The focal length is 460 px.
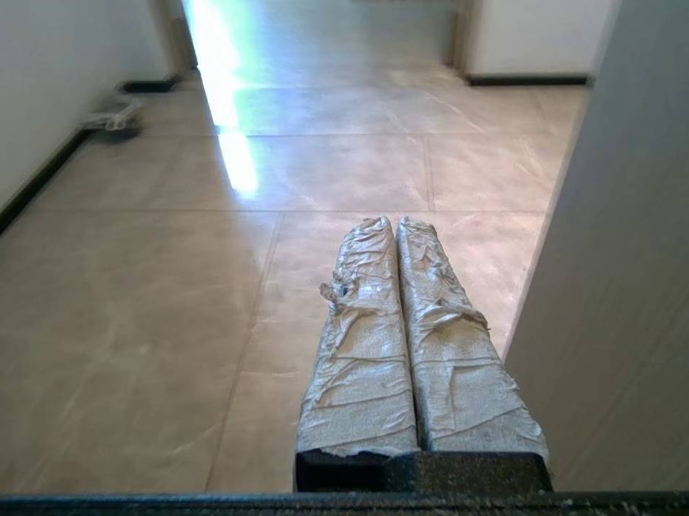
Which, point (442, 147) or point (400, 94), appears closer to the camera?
point (442, 147)

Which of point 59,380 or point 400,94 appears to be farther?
point 400,94

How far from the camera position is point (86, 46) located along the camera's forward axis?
64.16 inches

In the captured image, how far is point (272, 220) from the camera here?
1.262m

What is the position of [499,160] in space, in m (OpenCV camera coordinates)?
(0.477, -0.301, 1.422)

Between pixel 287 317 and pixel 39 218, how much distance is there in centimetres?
83.4

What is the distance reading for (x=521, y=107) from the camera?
5.445 ft

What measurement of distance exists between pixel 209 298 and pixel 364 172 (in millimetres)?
615

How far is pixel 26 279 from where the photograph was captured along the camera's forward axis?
3.741 feet

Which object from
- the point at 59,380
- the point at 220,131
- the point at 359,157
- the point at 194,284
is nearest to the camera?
the point at 59,380

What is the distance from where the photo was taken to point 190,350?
0.967 m

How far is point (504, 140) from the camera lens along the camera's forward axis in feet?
4.934

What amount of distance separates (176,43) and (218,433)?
1662 mm

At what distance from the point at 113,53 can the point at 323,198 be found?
1.141 metres

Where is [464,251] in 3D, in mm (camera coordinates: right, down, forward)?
(294, -15, 1142)

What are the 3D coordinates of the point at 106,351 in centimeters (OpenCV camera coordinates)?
(-50.2, 19.7, 97.4)

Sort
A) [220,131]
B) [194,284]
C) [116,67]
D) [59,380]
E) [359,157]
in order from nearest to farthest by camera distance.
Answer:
[59,380] < [194,284] < [359,157] < [220,131] < [116,67]

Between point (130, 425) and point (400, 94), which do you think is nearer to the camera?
point (130, 425)

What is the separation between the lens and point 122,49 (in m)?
1.789

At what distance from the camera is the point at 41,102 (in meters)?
1.427

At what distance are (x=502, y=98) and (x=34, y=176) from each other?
1.600m

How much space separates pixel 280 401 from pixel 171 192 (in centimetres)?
79.2

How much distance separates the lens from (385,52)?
2.083 m
